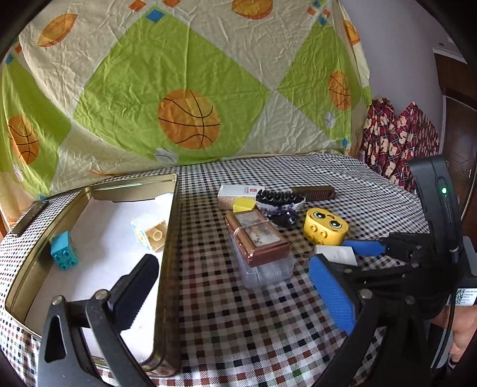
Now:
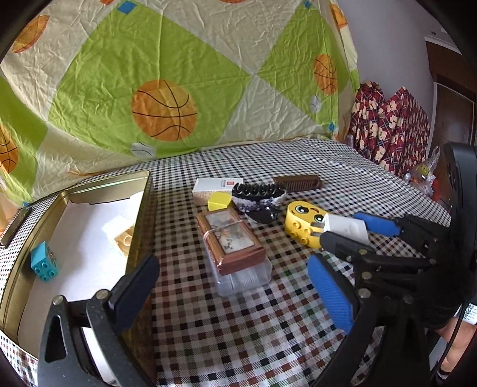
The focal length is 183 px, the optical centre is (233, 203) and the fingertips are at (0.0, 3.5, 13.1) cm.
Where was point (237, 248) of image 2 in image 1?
[266, 242]
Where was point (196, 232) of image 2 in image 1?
[222, 232]
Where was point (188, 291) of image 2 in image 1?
[216, 284]
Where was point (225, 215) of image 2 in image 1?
[252, 216]
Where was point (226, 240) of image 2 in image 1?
[255, 236]
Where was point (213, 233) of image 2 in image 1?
[243, 230]
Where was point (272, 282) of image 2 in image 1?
[292, 277]
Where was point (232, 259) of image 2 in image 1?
[262, 251]
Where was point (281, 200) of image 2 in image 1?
[301, 206]
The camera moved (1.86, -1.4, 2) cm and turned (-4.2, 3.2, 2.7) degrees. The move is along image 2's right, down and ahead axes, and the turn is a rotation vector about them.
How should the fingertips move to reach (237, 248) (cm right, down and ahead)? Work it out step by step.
In image 1: (266, 242)
Lens distortion: small
Corrected for the turn = (266, 242) rotated by (4.2, -3.2, -2.7) degrees = (257, 227)
Parallax in y = 227 − 248 = -21 px
Pixels from centre = 227 − 203 = 24 px
Depth = (focal length × move down − pixels from centre × move ahead) ÷ parallax = (183 × (-1.4) − 24 × 2) ÷ (-21) = (-256.2 − 48) ÷ (-21) = -304.2 ÷ (-21) = 14.5 cm
Right of the camera = (x − centre x) × depth ÷ focal length = (237 − 233) × 14.5 ÷ 183 = 0.3 cm
Down from the camera = (y − centre y) × depth ÷ focal length = (248 − 203) × 14.5 ÷ 183 = 3.6 cm
From the fingertips = (right, down, depth) − fingertips = (0.3, 3.6, 14.5) − (0.0, 3.5, 13.1) = (0.3, 0.1, 1.4) cm
Between the fingers? maybe
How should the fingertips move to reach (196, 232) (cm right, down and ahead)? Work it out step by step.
In image 1: (222, 232)
Lens distortion: small
Corrected for the turn = (222, 232) rotated by (4.2, -3.2, -2.7) degrees = (213, 219)
Parallax in x = 213 − 196 = 17 px
Pixels from centre = 213 − 233 = -20 px
Depth = (focal length × move right − pixels from centre × move ahead) ÷ parallax = (183 × 1.86 − (-20) × 2) ÷ 17 = (340.38 − (-40)) ÷ 17 = 380.38 ÷ 17 = 22.4 cm
Right of the camera ≈ -4.6 cm
Down from the camera ≈ 3.7 cm
From the fingertips = (right, down, depth) − fingertips = (-4.6, 3.7, 22.4) − (0.0, 3.5, 13.1) = (-4.6, 0.2, 9.3) cm
Between the fingers? no
